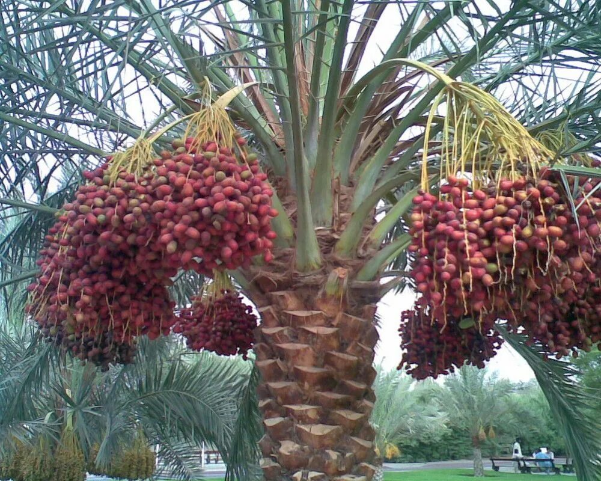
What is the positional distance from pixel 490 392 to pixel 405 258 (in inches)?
692

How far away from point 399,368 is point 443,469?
988 inches

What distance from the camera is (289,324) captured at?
249 centimetres

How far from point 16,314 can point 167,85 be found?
3.17 m

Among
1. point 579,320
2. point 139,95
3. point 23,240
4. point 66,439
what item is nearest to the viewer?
point 579,320

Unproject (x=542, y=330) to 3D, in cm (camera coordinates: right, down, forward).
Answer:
(63, 23, 183)

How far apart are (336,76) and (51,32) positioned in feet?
5.75

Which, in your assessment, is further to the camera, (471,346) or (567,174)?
(471,346)

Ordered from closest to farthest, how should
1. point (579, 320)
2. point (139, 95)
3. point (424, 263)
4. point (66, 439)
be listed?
point (424, 263)
point (579, 320)
point (139, 95)
point (66, 439)

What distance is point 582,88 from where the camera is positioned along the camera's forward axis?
2141 millimetres

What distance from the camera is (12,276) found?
12.1 ft

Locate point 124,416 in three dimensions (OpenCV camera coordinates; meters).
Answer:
(-1.70, 1.70, 6.79)

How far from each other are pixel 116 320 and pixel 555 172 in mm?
1211

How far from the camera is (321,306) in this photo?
2.47m

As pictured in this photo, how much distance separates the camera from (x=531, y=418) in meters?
25.1

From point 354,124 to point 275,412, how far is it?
1068mm

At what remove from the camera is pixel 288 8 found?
1.74m

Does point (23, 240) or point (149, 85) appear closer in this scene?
point (149, 85)

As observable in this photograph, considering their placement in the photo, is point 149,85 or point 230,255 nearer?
point 230,255

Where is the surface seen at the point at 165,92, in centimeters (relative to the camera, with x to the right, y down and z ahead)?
(-49, -54, 254)

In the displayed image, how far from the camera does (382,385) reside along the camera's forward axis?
19.2 m

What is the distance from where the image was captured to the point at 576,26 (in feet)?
8.73

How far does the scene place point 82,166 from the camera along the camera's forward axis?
153 inches
